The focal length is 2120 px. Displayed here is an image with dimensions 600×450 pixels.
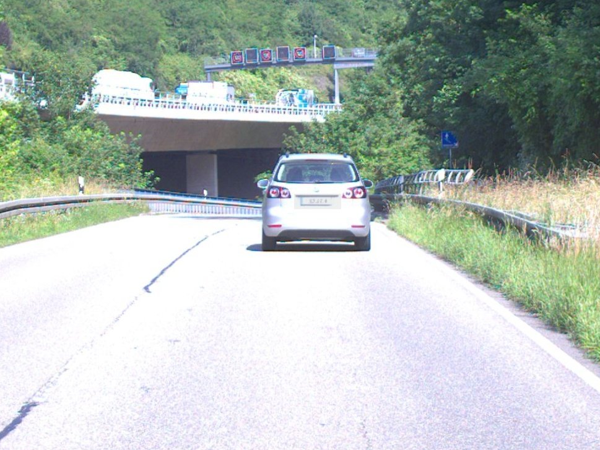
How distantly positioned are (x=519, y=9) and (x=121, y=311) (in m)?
45.1

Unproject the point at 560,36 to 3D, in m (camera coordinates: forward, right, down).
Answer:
(52.27, 6.42, -4.63)

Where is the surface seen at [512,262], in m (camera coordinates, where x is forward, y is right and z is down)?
(23.80, 2.38, 0.42)

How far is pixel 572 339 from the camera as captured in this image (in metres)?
17.2

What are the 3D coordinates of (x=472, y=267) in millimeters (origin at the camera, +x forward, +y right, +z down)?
(27182, 2215, 545)

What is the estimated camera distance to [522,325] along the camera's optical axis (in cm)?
1852

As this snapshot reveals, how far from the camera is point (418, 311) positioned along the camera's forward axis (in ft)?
66.1

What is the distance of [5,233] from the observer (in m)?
38.0

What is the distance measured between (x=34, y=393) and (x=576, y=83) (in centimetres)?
3804

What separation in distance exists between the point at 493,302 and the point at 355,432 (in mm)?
9497

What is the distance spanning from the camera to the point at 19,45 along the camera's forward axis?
2491 inches

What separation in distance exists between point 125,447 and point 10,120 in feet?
191

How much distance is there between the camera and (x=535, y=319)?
19240 millimetres

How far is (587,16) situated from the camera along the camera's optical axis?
196ft

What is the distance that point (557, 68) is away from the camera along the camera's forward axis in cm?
5107

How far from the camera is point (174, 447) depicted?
1105 cm
